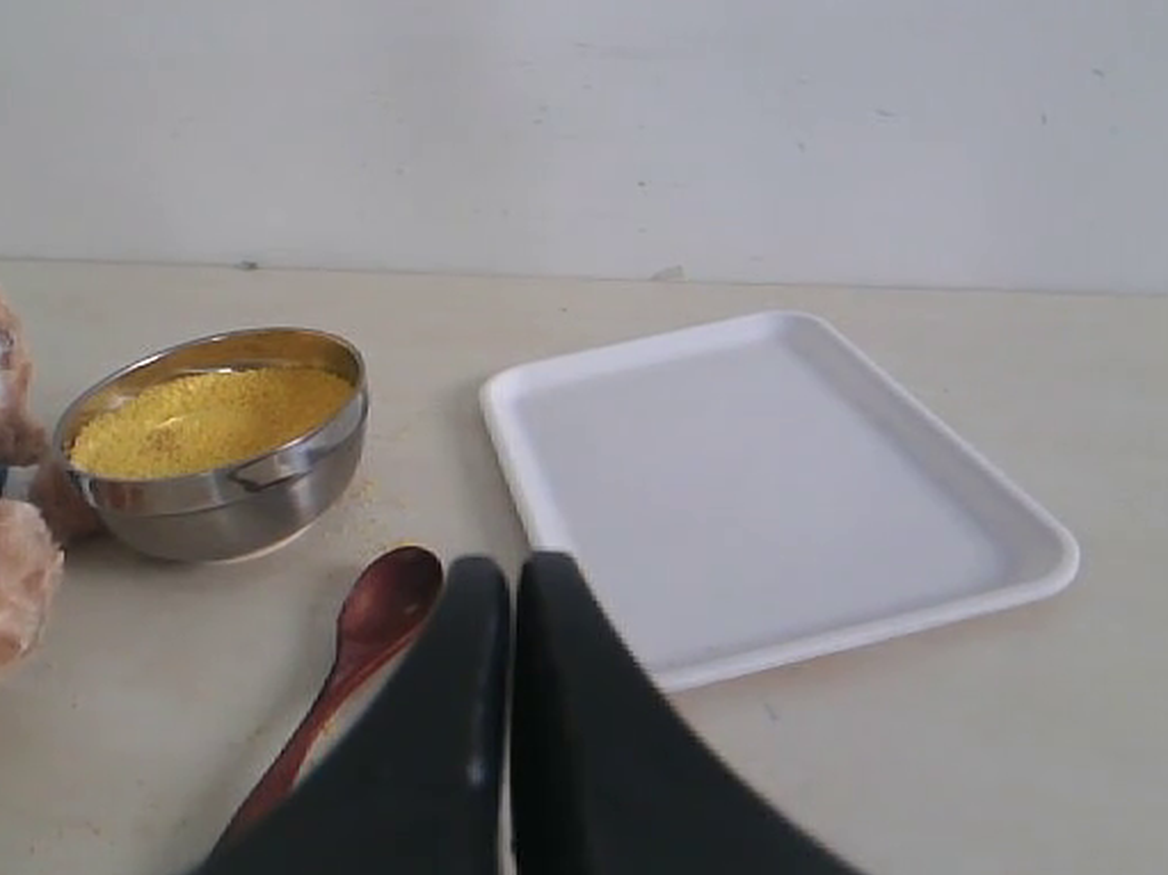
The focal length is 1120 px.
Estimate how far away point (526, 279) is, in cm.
75.9
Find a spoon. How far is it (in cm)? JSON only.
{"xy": [389, 604], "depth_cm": 46.1}
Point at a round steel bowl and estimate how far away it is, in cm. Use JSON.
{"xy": [232, 512], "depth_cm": 46.2}
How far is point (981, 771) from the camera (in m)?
0.355
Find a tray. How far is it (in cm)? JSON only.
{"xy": [760, 506], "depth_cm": 49.2}
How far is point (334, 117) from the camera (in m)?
0.745
